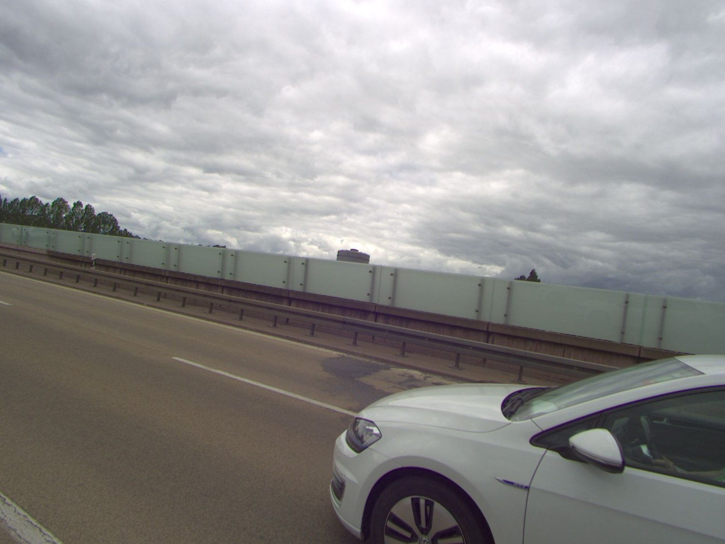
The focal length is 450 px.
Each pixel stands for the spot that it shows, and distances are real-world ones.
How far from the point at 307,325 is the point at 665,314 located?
875 cm

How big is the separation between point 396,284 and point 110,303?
871 cm

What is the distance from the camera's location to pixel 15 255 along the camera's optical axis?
790 inches

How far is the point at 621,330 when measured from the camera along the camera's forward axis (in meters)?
9.12

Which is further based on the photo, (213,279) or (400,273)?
(213,279)

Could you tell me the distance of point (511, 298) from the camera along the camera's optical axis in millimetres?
10230

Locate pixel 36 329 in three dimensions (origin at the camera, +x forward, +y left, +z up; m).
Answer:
(7.91, 5.82, -0.99)

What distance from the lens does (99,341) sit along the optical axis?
25.1 feet

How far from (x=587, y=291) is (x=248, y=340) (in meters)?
7.40

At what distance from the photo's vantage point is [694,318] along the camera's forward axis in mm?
8517

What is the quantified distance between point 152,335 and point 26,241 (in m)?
18.9

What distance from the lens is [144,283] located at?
49.7ft

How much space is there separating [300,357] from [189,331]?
3097mm

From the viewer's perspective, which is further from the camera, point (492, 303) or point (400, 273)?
point (400, 273)

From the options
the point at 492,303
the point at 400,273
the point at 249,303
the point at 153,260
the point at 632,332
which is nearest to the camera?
the point at 632,332

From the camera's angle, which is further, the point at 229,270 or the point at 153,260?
the point at 153,260

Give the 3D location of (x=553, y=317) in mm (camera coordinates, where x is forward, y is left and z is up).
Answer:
(9786, -4164, -959)

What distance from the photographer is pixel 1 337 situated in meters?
6.84

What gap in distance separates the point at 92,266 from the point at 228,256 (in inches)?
231

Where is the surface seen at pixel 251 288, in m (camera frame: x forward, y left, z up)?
(14.27, 3.56, -0.50)

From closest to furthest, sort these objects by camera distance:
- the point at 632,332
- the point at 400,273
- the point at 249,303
1. the point at 632,332
2. the point at 400,273
3. the point at 249,303

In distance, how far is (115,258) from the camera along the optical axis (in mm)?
18439

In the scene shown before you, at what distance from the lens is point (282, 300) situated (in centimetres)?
1368
